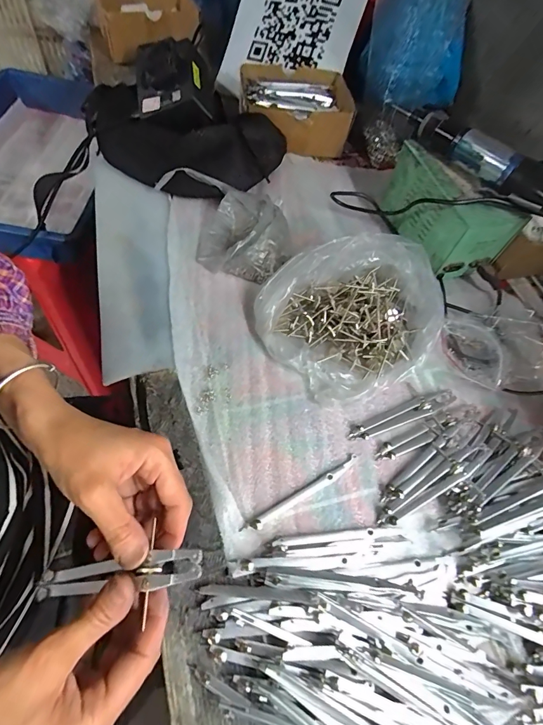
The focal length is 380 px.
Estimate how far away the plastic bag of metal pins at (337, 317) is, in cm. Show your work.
Edges: (253, 317), (443, 317)
Actual size ≈ 21.1 cm
Size in pixels = 443 − 253 = 190 px
Depth = focal length × actual size ÷ size in pixels = 380 × 21.1 ÷ 190 = 42.2 cm
